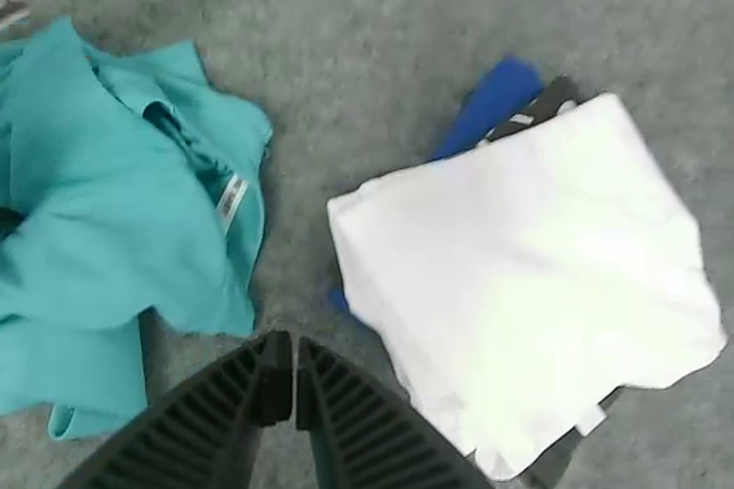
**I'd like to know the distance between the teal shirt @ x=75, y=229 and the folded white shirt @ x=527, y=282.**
0.206 meters

